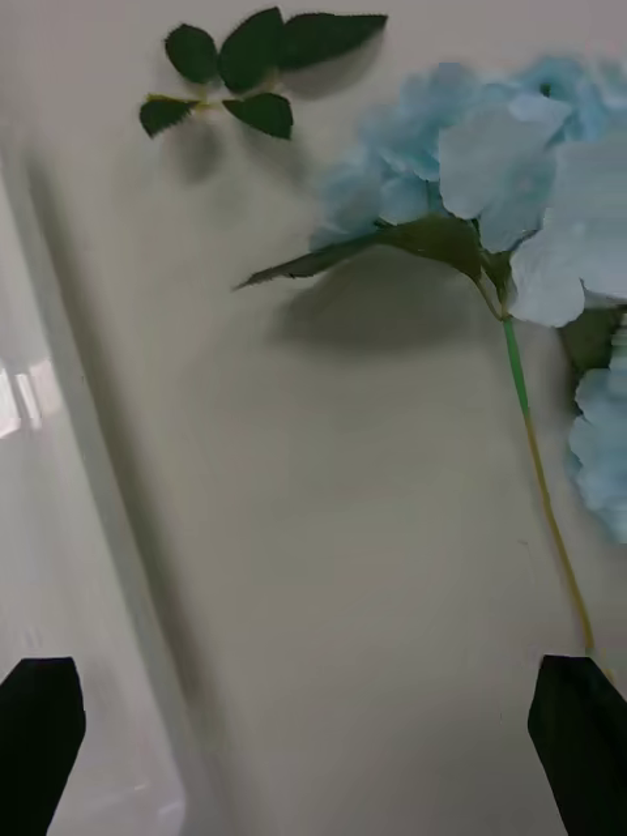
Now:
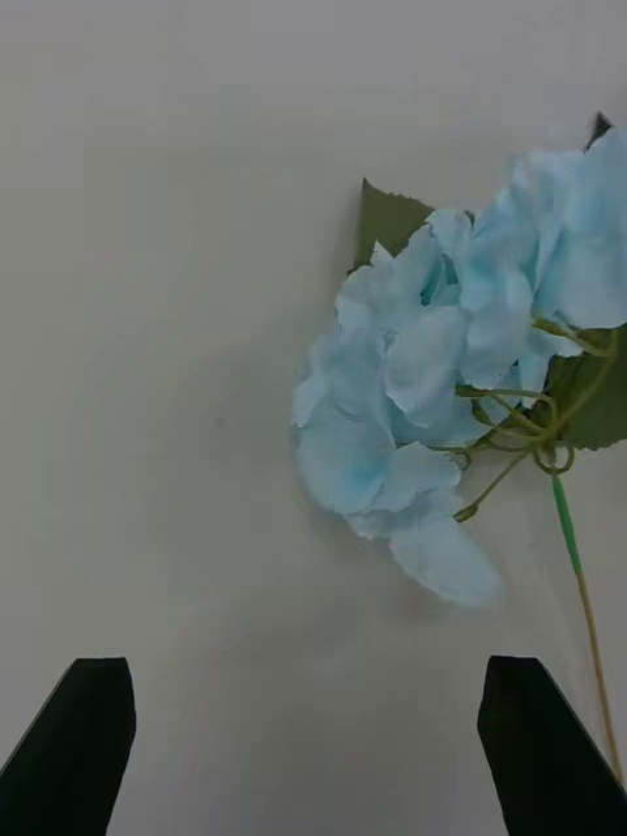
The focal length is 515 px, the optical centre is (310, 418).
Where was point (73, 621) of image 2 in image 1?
[462, 721]
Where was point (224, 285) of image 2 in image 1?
[495, 436]
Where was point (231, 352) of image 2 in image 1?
[516, 485]
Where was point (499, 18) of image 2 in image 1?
out of view
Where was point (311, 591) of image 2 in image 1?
out of view
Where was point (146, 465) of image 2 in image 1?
[480, 588]
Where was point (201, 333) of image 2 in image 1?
[490, 477]
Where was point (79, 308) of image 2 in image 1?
[401, 484]
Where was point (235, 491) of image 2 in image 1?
[551, 593]
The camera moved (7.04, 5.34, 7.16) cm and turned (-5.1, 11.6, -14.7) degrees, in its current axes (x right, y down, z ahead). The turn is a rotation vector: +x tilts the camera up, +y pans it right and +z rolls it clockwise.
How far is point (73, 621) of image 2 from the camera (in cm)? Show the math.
In image 1: (462, 721)
Lens distortion: small
Without the rotation = (462, 721) rotated by (5.1, -11.6, 14.7) degrees = (281, 670)
Parallax in x = 281 - 73 = 208 px
Pixels from centre = 281 - 310 = -29 px
Depth = (focal length * move right - pixels from centre * move ahead) / parallax = (515 * 7.04 - (-29) * 7.16) / 208 = (3625.6 - (-207.64)) / 208 = 3833.24 / 208 = 18.4 cm
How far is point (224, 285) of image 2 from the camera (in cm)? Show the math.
In image 1: (495, 436)
Lens distortion: small
Without the rotation = (495, 436) rotated by (5.1, -11.6, 14.7) degrees = (380, 422)
Parallax in x = 380 - 224 = 156 px
Pixels from centre = 380 - 310 = 70 px
Depth = (focal length * move right - pixels from centre * move ahead) / parallax = (515 * 7.04 - 70 * 7.16) / 156 = (3625.6 - 501.2) / 156 = 3124.4 / 156 = 20.0 cm
